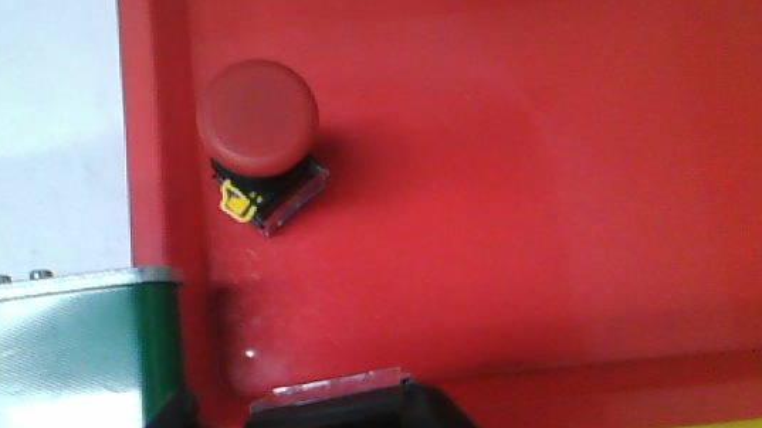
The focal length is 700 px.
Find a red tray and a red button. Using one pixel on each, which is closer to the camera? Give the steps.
Red tray: pixel (537, 214), depth: about 29.2 cm
Red button: pixel (256, 108), depth: about 22.6 cm
Depths: 22.6 < 29.2
Answer: red button
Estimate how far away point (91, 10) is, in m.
0.323
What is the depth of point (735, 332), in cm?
27.5
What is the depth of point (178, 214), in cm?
27.2
